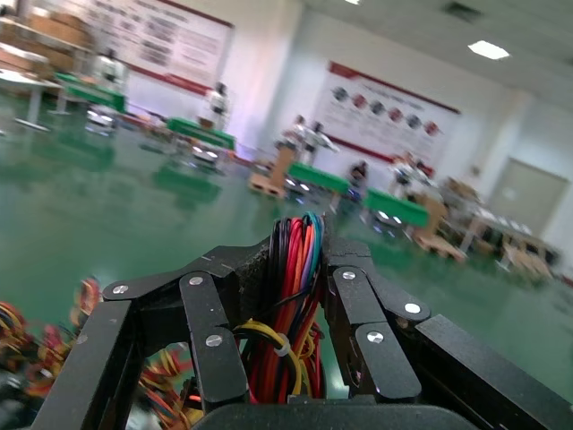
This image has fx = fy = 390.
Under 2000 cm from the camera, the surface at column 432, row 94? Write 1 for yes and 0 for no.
1
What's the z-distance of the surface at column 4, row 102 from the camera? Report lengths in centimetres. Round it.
around 628 cm
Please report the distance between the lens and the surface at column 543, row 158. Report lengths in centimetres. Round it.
around 875 cm
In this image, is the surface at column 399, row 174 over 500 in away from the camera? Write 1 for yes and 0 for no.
0
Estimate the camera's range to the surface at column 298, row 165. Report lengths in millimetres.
around 6914 mm
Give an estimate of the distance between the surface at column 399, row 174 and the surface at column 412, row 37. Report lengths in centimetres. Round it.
around 297 cm
